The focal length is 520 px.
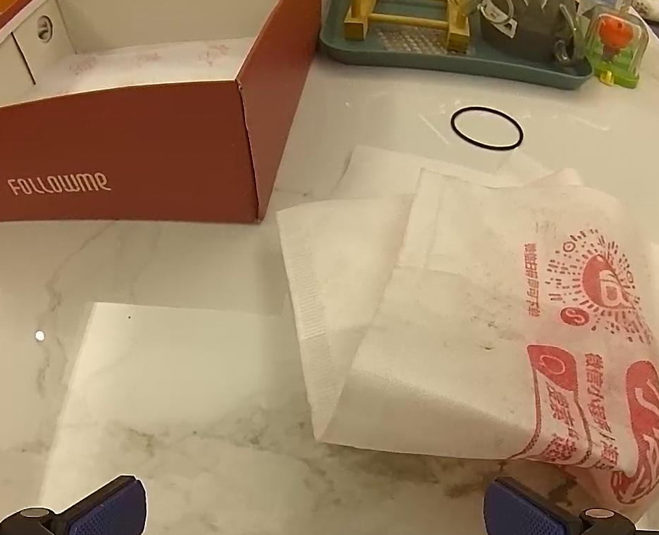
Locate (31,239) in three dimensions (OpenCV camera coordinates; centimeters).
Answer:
(-21.0, -2.7, 33.2)

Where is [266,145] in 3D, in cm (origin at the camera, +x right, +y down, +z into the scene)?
(-3.8, -7.6, 31.6)

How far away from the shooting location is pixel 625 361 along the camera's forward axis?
191mm

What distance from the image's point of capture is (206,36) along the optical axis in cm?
46.4

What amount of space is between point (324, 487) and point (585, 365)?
0.13 metres

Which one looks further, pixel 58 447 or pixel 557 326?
pixel 58 447

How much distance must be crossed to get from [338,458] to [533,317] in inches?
4.37

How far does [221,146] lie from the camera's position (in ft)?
0.91

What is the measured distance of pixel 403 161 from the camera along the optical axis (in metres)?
0.36

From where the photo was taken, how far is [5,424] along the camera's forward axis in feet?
0.81

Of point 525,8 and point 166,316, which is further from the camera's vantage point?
point 525,8

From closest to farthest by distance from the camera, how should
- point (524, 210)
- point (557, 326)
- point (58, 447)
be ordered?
point (557, 326) → point (58, 447) → point (524, 210)

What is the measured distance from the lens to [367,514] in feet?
0.71

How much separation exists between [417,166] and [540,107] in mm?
147

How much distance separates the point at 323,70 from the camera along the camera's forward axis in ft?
1.44

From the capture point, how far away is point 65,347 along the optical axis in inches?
10.91

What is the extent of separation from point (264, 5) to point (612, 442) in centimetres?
44.0

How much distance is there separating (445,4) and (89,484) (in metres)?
0.55

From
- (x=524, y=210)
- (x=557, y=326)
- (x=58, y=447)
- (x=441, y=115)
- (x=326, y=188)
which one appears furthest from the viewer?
(x=441, y=115)

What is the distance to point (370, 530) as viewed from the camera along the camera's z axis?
213 mm

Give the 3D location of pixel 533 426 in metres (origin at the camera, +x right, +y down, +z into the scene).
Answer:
(0.065, 0.048, 0.152)

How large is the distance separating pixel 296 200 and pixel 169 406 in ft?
0.51

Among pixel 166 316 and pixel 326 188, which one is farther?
pixel 326 188
